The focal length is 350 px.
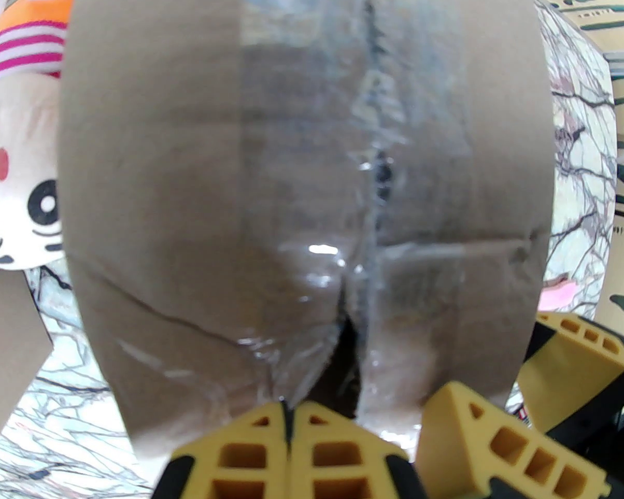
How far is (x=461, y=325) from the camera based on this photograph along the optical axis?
0.087 meters

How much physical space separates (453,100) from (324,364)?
0.242 feet

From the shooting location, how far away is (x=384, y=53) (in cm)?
6.7

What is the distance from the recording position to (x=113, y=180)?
2.52 inches

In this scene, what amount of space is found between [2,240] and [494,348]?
0.678 ft

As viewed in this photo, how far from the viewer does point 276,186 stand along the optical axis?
7.1 centimetres

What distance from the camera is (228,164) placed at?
0.224 ft

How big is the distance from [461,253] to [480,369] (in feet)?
0.134

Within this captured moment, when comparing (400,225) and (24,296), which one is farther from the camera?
(24,296)

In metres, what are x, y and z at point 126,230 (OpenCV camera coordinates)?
(-0.040, -0.004, 0.068)

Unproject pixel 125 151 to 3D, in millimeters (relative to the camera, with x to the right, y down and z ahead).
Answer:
(-39, -21, 63)

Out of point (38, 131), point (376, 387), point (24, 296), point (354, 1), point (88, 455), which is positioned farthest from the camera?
point (88, 455)

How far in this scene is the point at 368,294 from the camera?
0.264ft

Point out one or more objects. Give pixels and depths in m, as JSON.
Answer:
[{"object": "split", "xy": [350, 346], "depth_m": 0.086}]

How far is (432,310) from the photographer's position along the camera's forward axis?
84mm

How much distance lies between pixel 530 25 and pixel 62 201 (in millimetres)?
140

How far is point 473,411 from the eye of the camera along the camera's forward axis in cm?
7.6

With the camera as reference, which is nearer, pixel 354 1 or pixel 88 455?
pixel 354 1
